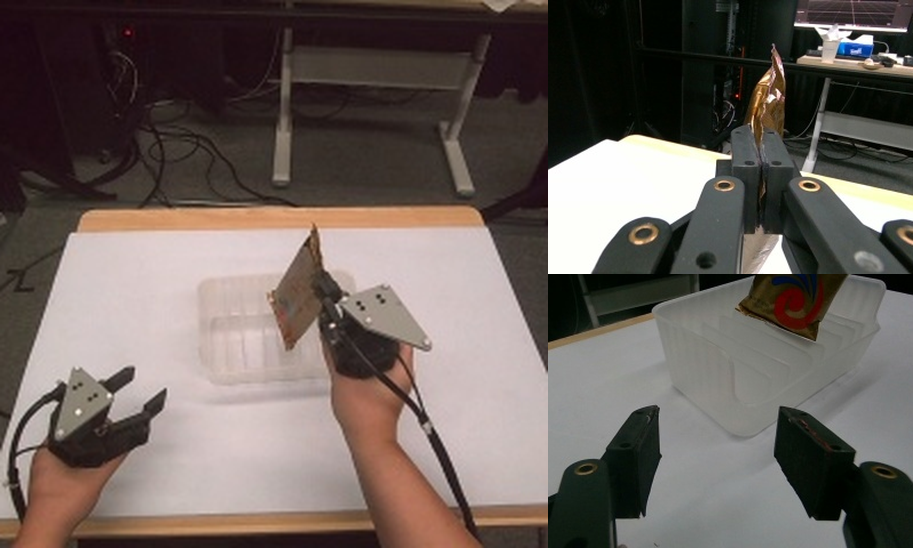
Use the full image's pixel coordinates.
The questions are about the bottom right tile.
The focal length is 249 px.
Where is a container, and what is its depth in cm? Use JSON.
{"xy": [720, 371], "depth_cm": 19.7}
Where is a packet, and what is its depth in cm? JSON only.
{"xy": [792, 300], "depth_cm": 24.4}
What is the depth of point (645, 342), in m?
0.393
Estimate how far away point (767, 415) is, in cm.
22.4
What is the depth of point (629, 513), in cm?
7.8
